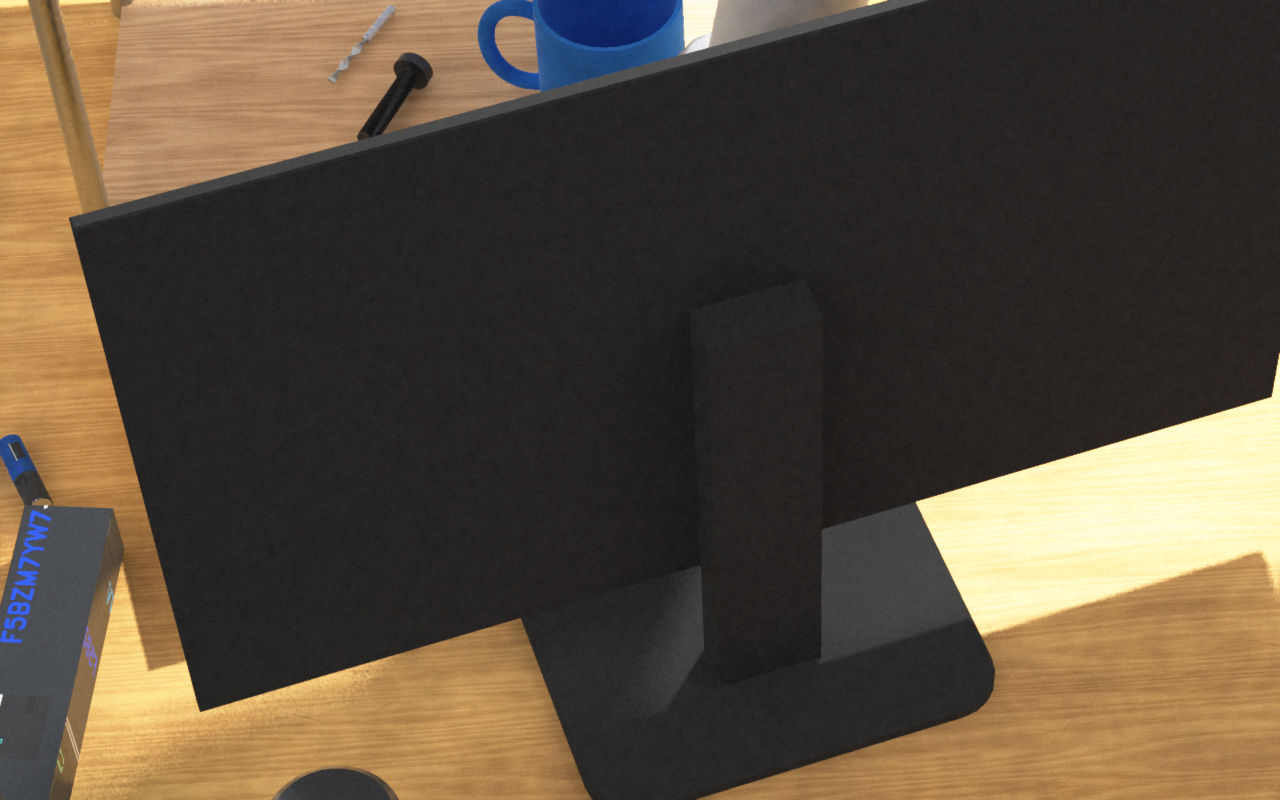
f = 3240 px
So how far is the battery near (23, 471) from pixel (392, 194)?
Answer: About 49 cm, straight-line.
So how far is the monitor near (695, 362) from the bolt near (405, 81)?
Answer: About 49 cm, straight-line.
So how far is pixel (217, 381) from pixel (970, 316)?
Answer: About 37 cm, straight-line.
So how far is pixel (555, 355) from pixel (1263, 568)?
Answer: About 45 cm, straight-line.
So how far is pixel (172, 191) from pixel (88, 750)?
Answer: About 45 cm, straight-line.
Which one is less deep in the scene, the monitor near (695, 362) or the bolt near (405, 81)?
Answer: The monitor, it seems.
I want the depth gap: how far behind pixel (392, 194) is the battery near (23, 471)?
Answer: Roughly 41 cm.
How far does the camera sit from pixel (217, 381)?
Answer: 140 cm.
